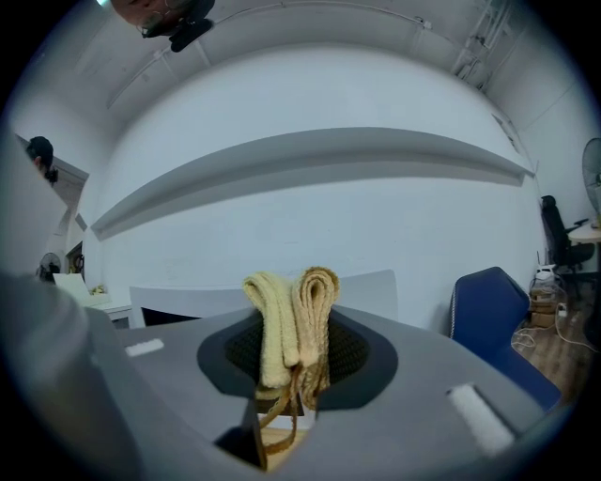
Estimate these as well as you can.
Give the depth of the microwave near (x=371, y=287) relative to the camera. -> Estimated at 13.2 centimetres.
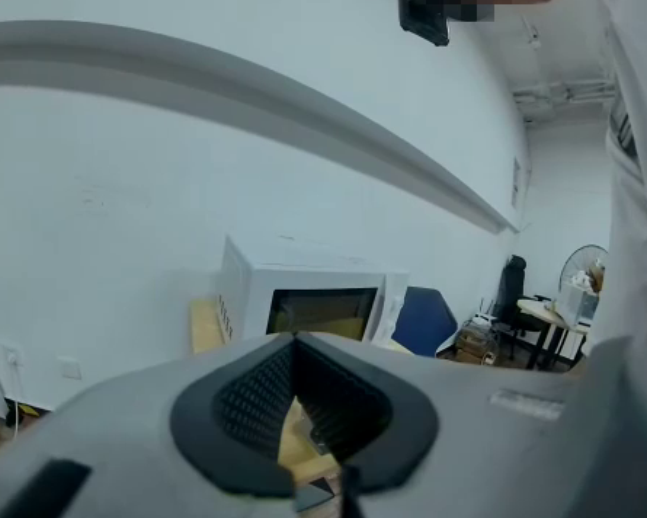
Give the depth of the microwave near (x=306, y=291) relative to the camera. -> Estimated at 41.6 centimetres.
